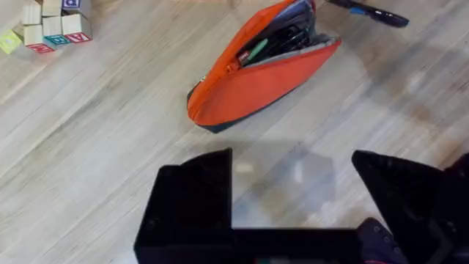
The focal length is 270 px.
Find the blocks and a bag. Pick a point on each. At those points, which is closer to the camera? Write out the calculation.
Blocks: at (47, 26), depth ~ 40.9 cm
Bag: at (256, 73), depth ~ 33.6 cm
Depths: 33.6 < 40.9
Closer: bag
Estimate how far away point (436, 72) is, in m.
0.415
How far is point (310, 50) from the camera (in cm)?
33.5
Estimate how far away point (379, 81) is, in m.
0.417
